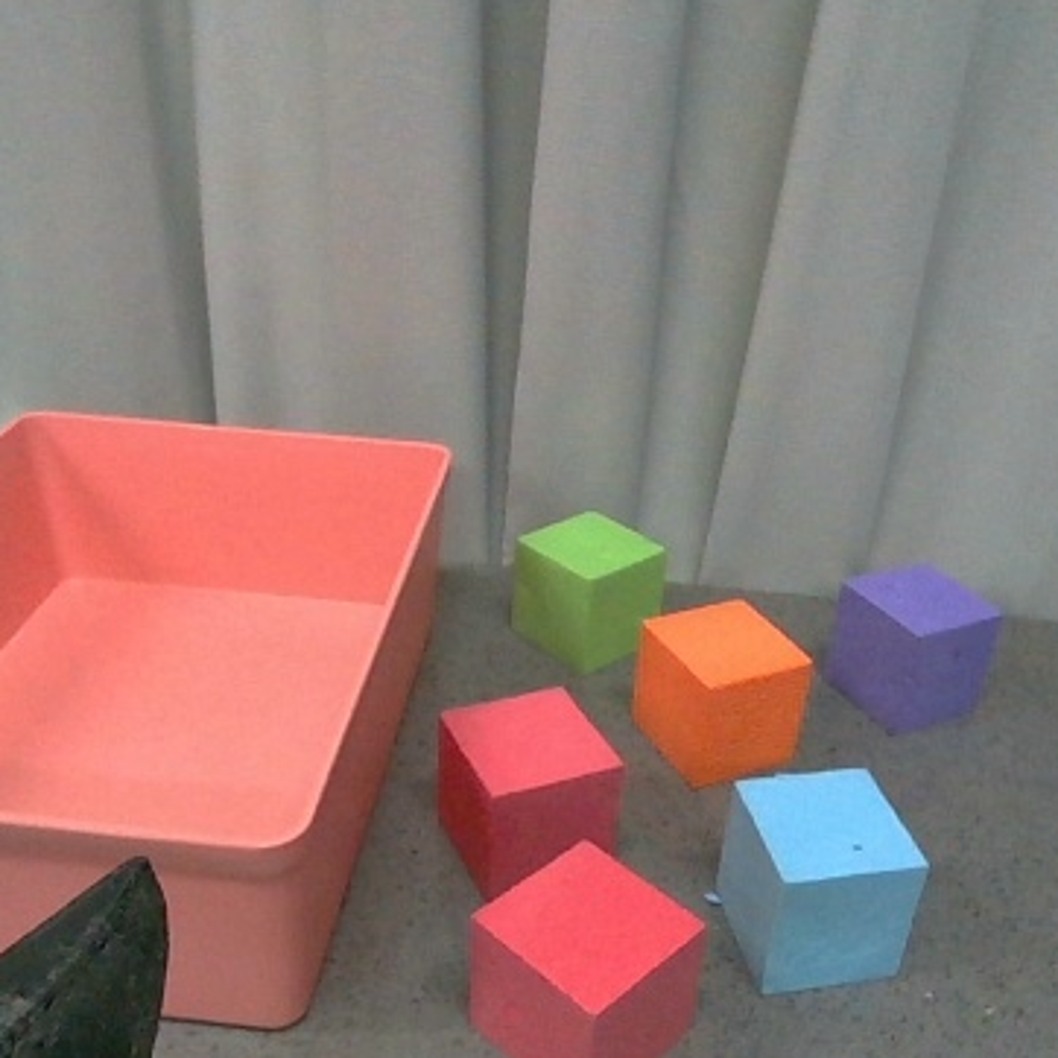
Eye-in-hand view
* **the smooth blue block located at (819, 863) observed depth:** 43.2 cm
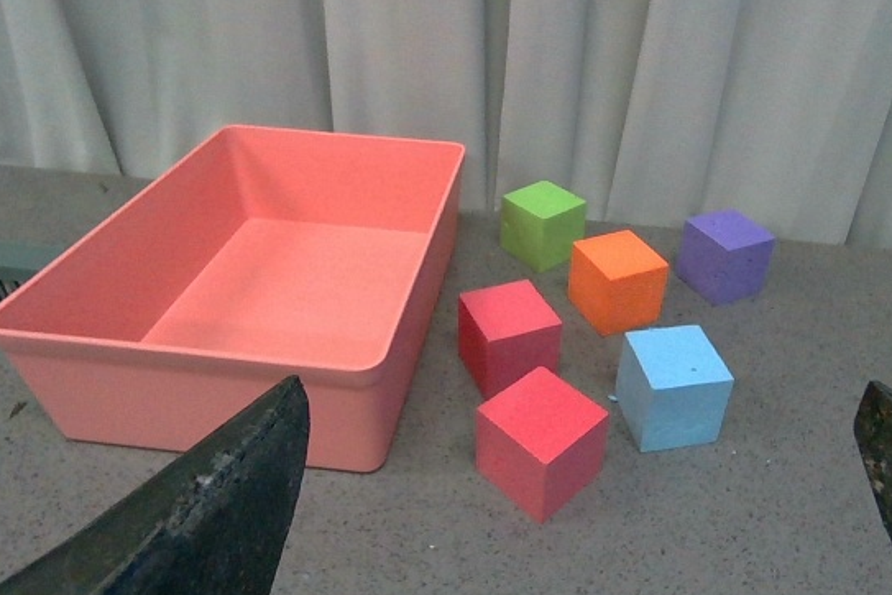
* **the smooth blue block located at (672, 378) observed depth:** 43.2 cm
